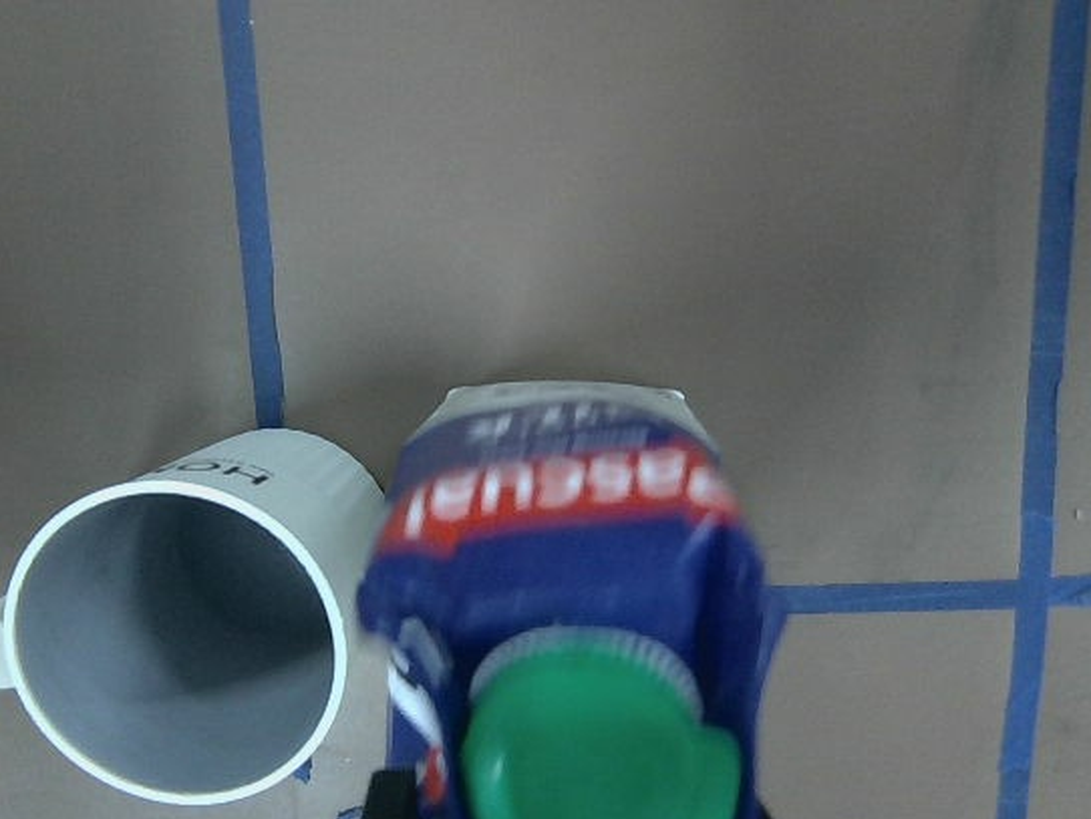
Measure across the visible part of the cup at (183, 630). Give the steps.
True size ~ 11.7 cm
Endpoints: (74, 762), (337, 446)
Apparent size = sqrt((337 - 74)**2 + (762 - 446)**2) = 411 px
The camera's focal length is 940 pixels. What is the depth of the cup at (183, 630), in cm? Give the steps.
Distance from the camera = focal length * true size / apparent size = 940 * 11.7 / 411 = 26.8 cm
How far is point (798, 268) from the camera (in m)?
0.285
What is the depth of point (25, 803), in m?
0.348
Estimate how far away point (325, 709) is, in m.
0.230
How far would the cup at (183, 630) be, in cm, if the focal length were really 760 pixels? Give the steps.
Distance from the camera = focal length * true size / apparent size = 760 * 11.7 / 411 = 21.6 cm
